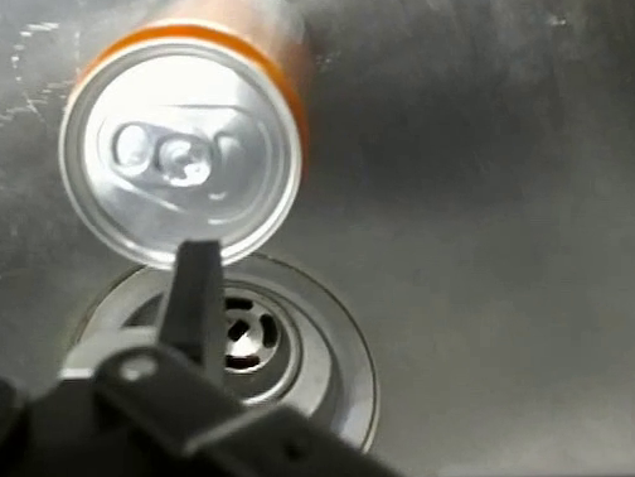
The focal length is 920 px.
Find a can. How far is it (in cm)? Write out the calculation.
Location: (184, 133)
Endpoints: (64, 115), (306, 124)
Apparent size = √((306 − 64)² + (124 − 115)²) = 242 px
True size ≈ 5.4 cm
Depth = focal length × true size / apparent size = 920 × 5.4 / 242 = 20.5 cm
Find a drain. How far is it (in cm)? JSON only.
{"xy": [296, 350], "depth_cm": 32.3}
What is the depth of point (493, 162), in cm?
30.2
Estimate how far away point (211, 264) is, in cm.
14.6
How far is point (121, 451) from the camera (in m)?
0.112
